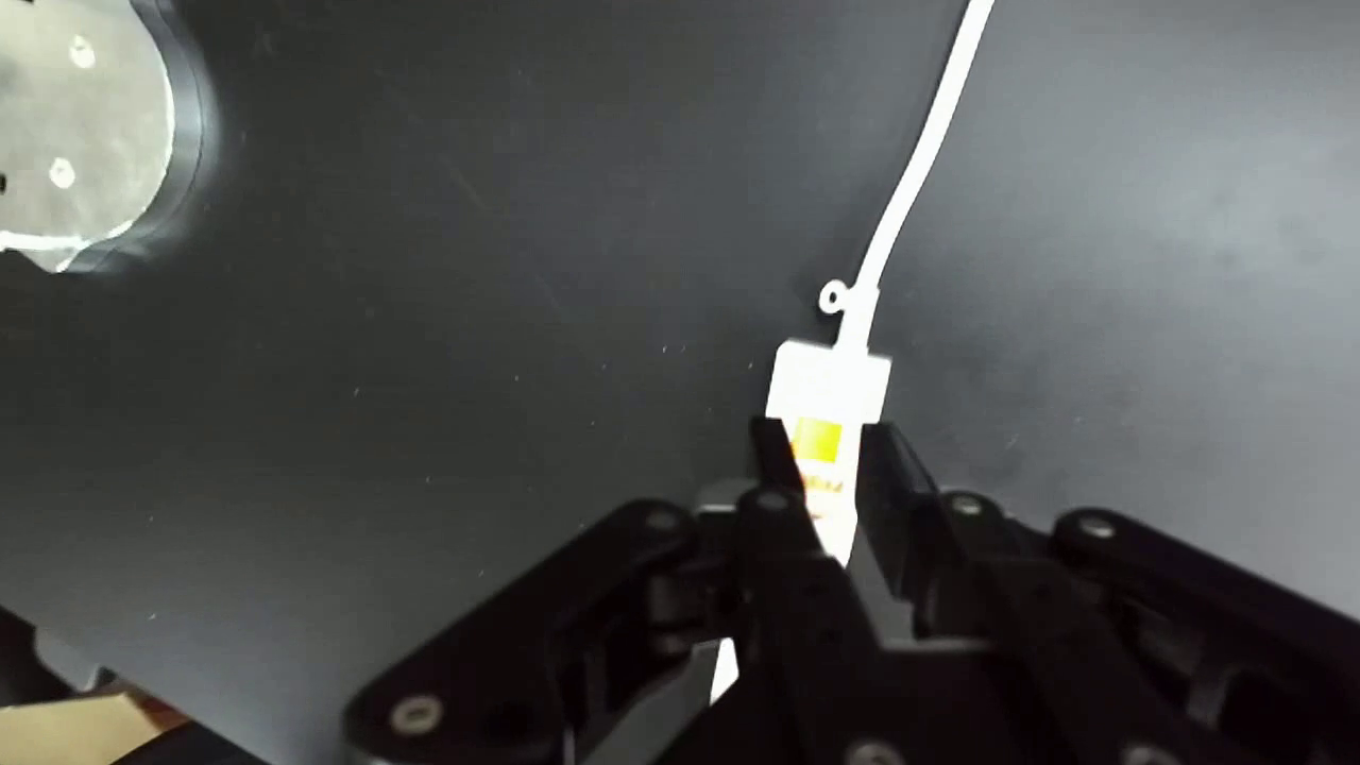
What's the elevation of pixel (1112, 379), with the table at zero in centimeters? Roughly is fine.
It's 0 cm up.
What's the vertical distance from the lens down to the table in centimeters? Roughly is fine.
It's 38 cm up.
